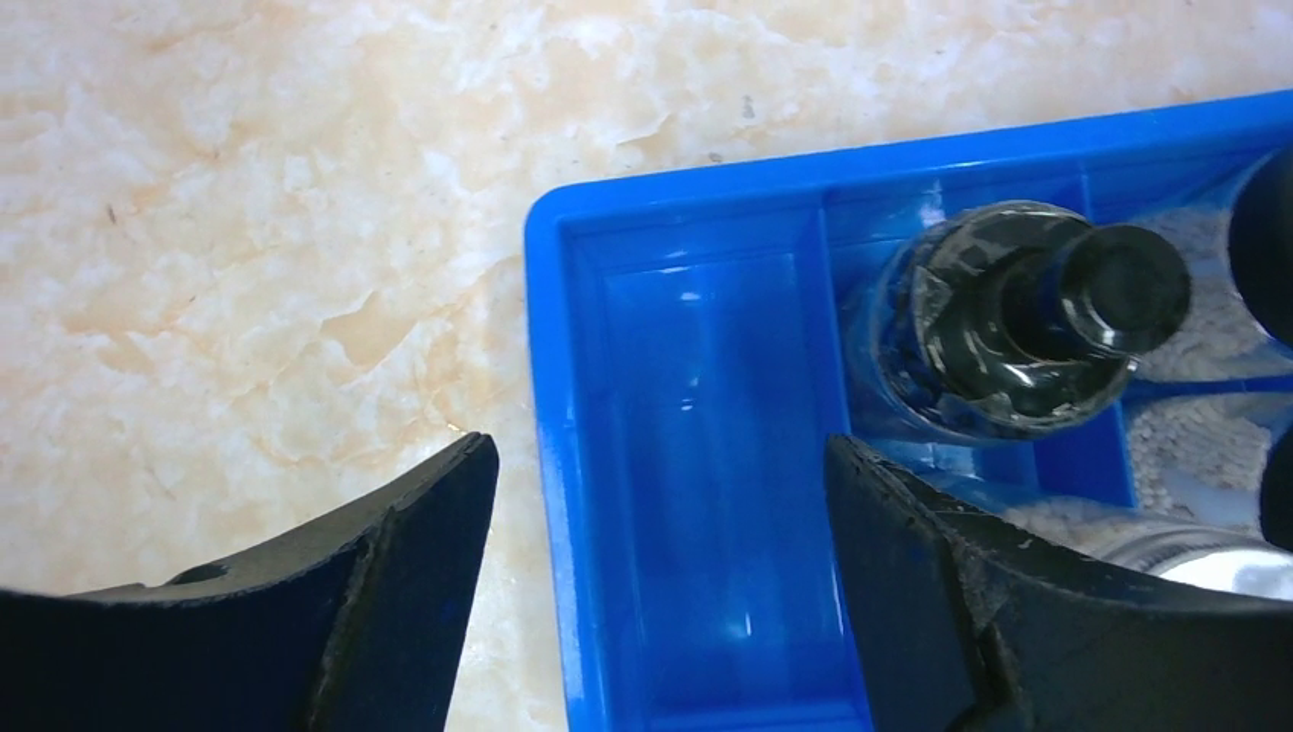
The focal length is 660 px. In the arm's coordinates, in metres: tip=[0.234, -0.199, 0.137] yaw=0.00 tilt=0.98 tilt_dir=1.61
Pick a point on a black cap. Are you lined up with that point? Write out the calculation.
Black cap: pixel (1263, 206)
Going straight down, the gripper lands at: (673, 446)
Error right in the picture ~ 0.152 m
Error up in the picture ~ 0.061 m
Picture right, in the arm's axes = (cos(yaw), sin(yaw)) = (cos(0.00), sin(0.00)) = (1.000, 0.000)
Picture up, in the arm's axes = (-sin(yaw), cos(yaw)) = (0.000, 1.000)
Move = error right * picture right + error up * picture up = 0.152 * (1.000, 0.000) + 0.061 * (0.000, 1.000) = (0.152, 0.061) m
New position = tip + move = (0.234, -0.199) + (0.152, 0.061) = (0.386, -0.138) m
Length of the move = sqrt(0.152**2 + 0.061**2) = 0.164 m
Lined up (within 0.02 m)? 0.164 >= 0.02, so no
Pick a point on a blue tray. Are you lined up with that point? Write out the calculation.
Blue tray: pixel (693, 266)
Going straight down, the gripper lands at: (673, 446)
Error right in the picture ~ 0.009 m
Error up in the picture ~ 0.073 m
Picture right, in the arm's axes = (cos(yaw), sin(yaw)) = (cos(0.00), sin(0.00)) = (1.000, 0.000)
Picture up, in the arm's axes = (-sin(yaw), cos(yaw)) = (0.000, 1.000)
Move = error right * picture right + error up * picture up = 0.009 * (1.000, 0.000) + 0.073 * (0.000, 1.000) = (0.009, 0.073) m
New position = tip + move = (0.234, -0.199) + (0.009, 0.073) = (0.243, -0.126) m
Length of the move = sqrt(0.009**2 + 0.073**2) = 0.074 m
Lined up (within 0.02 m)? 0.074 >= 0.02, so no
